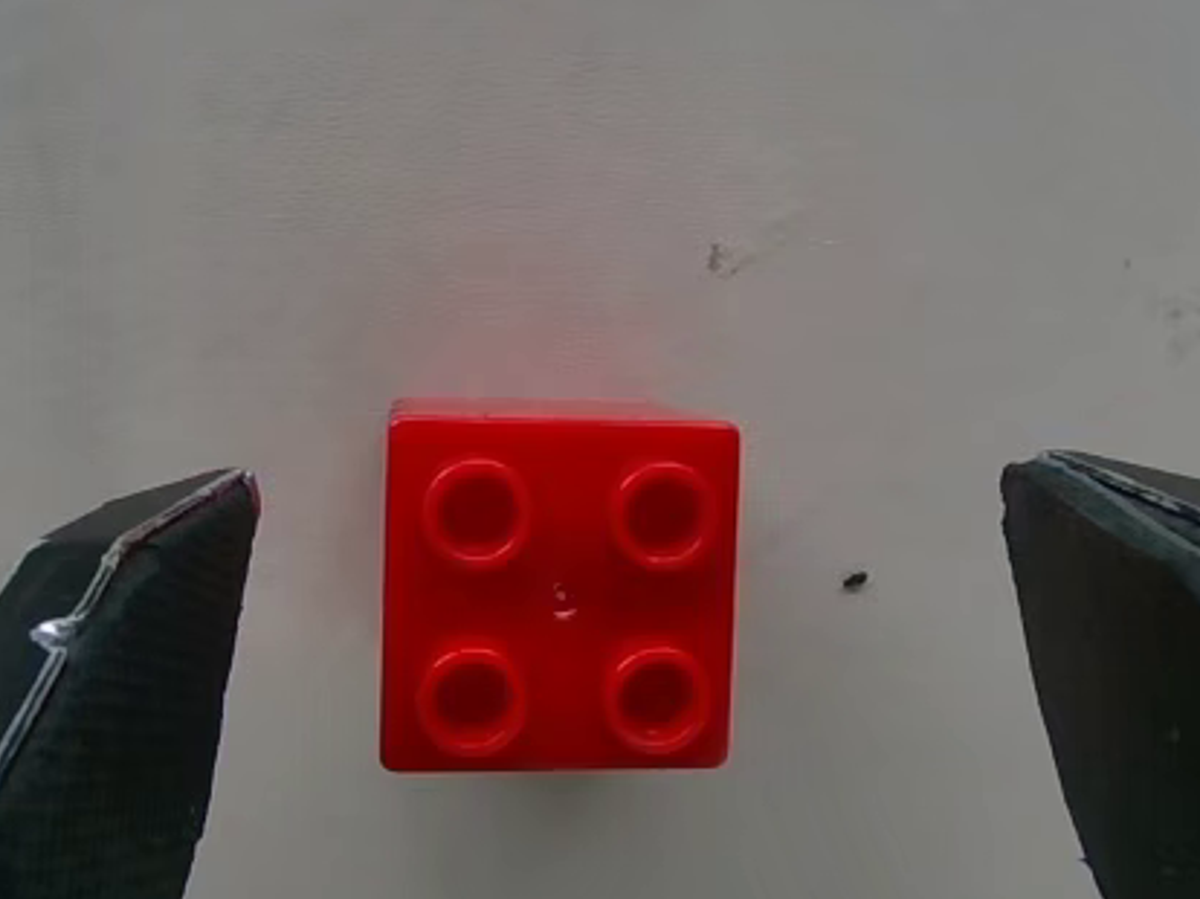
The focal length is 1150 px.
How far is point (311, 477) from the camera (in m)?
0.124
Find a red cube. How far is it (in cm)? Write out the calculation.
Location: (557, 636)
Edges: (555, 767), (564, 405)
Span in pixels = sqrt((564 - 555)^2 + (767 - 405)^2) = 362 px
Actual span ≈ 3.2 cm
Distance = focal length * actual span / span in pixels = 1150 * 3.2 / 362 = 10.2 cm
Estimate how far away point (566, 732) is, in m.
0.101
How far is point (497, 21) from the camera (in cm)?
12.5
